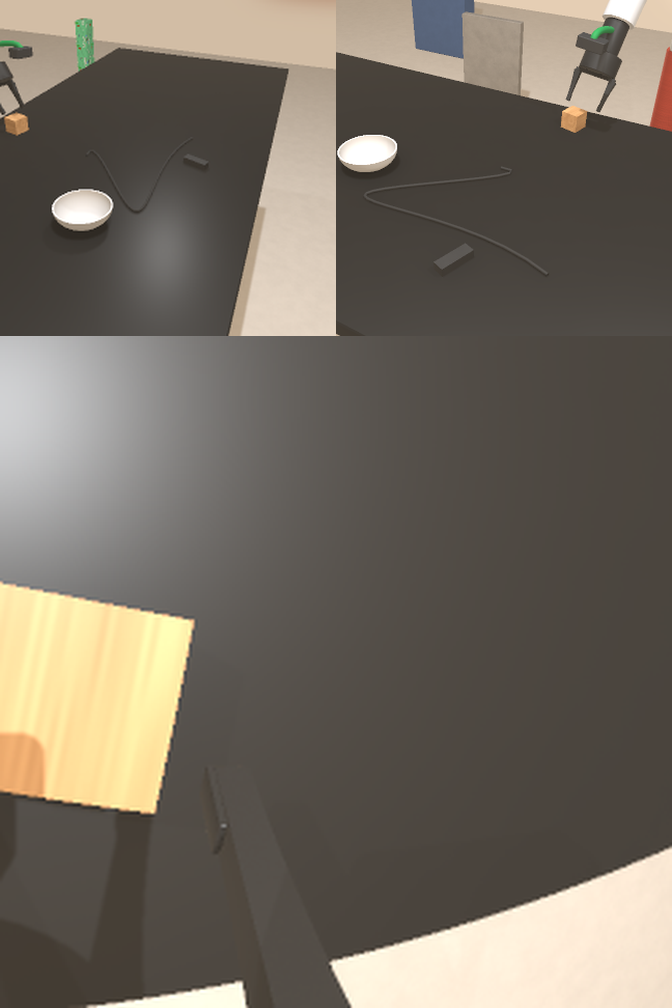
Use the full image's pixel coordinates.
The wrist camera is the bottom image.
[request] Distance of the cube at <71, 699> relative to the surface at <143, 512>?
[reply] Roughly 6 cm
[request] I'm wondering how far the surface at <4, 526> is from the surface at <546, 485>.
[reply] Roughly 17 cm
[request] The cube at <71, 699>: less than 10 cm from camera? (yes/no)
[reply] No
